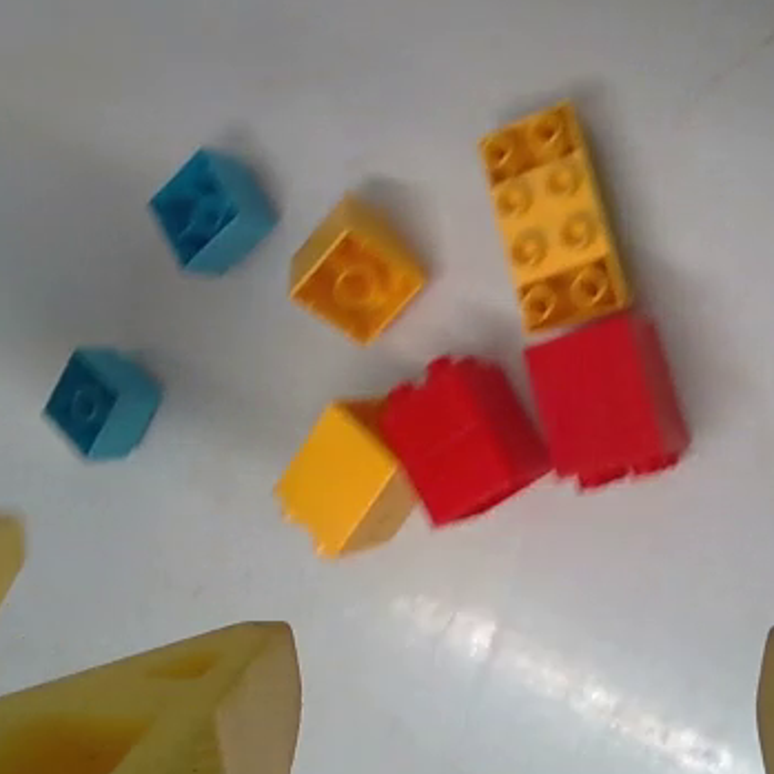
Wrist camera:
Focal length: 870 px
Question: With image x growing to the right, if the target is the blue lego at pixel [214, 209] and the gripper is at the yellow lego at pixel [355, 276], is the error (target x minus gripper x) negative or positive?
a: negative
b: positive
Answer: a

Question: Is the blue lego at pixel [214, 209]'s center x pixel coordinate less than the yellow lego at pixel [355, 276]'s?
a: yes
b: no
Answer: a

